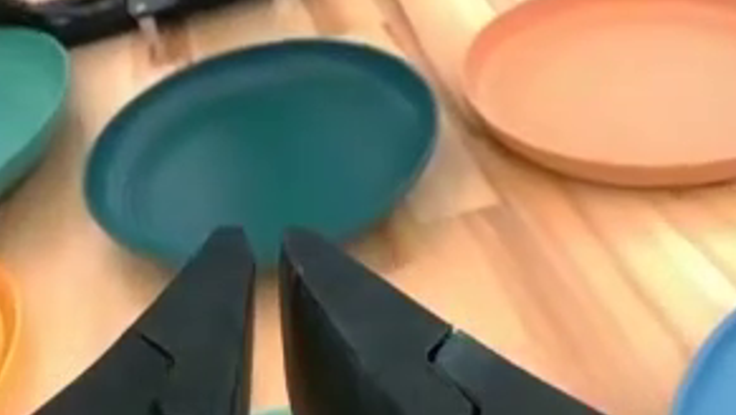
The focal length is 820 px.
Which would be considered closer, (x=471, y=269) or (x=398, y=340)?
(x=398, y=340)

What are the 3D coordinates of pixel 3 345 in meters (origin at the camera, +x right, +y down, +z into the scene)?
(-0.182, 0.071, 0.393)

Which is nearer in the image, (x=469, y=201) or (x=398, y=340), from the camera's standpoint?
(x=398, y=340)

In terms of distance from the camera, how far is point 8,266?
0.445m

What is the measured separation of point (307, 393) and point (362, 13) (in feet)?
1.711

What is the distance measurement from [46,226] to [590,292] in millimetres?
294

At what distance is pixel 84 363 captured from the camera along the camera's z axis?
0.387 m

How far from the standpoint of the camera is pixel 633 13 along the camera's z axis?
534 millimetres

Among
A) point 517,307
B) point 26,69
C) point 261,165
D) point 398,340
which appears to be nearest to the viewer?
point 398,340

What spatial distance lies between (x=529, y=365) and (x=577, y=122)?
155 millimetres

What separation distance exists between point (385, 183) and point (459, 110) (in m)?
0.087

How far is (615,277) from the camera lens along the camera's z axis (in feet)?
1.309

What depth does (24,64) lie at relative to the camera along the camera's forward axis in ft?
1.852

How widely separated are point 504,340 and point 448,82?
190 millimetres

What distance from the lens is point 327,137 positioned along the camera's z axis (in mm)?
478

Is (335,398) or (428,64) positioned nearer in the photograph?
(335,398)

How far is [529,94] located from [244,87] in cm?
17.0

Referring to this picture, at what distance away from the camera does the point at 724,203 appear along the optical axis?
0.420m

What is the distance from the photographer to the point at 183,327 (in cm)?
7.5

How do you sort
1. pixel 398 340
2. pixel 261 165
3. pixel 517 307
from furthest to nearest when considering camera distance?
pixel 261 165 > pixel 517 307 > pixel 398 340

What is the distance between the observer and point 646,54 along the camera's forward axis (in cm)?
50.4

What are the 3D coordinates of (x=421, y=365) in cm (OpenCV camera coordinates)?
(0.4, 1.3, 7.2)

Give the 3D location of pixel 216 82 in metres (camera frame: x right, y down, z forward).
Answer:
(-0.096, -0.079, 0.512)
